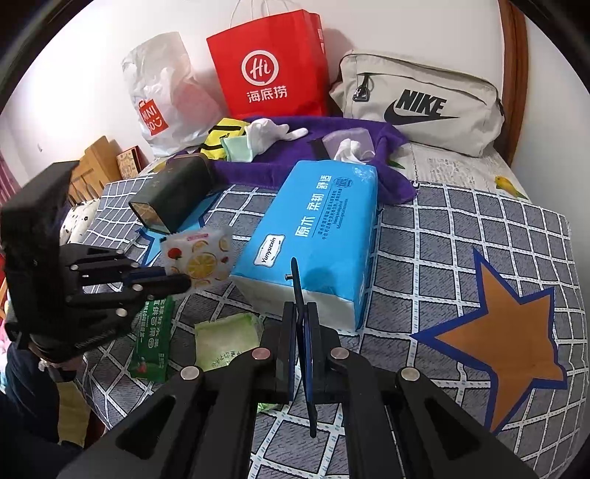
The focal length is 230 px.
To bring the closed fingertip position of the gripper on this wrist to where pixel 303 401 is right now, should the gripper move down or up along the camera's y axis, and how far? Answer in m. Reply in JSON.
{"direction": "down", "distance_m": 0.070}

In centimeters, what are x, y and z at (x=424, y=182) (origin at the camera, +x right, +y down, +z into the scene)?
(16.5, -9.0, 25.7)

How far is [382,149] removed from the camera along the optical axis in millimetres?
284

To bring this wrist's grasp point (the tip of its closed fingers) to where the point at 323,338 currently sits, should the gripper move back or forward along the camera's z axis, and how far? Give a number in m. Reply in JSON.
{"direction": "back", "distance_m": 0.038}

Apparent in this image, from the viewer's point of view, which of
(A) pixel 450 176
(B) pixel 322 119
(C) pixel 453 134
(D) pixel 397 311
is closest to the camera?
(D) pixel 397 311

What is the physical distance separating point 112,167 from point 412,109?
3.713 feet

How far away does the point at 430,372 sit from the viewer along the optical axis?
126mm

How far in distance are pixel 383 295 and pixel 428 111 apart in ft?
1.138

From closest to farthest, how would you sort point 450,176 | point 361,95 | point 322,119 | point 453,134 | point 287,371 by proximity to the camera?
point 287,371
point 450,176
point 453,134
point 361,95
point 322,119

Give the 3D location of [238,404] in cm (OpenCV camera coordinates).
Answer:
(-1.8, 4.4, 5.2)

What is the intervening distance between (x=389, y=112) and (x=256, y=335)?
1.332ft

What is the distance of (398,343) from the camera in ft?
0.485

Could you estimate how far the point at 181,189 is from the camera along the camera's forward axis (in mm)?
278

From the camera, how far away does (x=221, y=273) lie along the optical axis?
19.0 cm

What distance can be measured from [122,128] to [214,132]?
2.346 feet

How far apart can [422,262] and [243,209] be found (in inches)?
8.65

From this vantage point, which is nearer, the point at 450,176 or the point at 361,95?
the point at 450,176

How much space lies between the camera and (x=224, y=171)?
0.316 meters

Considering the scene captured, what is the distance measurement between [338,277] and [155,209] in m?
0.244

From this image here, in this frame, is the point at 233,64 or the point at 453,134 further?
the point at 233,64

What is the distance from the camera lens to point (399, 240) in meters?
0.214

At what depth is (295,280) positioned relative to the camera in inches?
4.70

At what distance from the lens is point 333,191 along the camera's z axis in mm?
187

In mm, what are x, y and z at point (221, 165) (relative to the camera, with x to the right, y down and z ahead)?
(-118, -128, 310)

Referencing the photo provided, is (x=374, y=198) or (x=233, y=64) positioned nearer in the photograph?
(x=374, y=198)

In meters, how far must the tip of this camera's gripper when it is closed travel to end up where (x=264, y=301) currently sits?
0.046

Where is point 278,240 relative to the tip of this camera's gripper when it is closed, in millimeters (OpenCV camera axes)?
(-16, -44, 32)
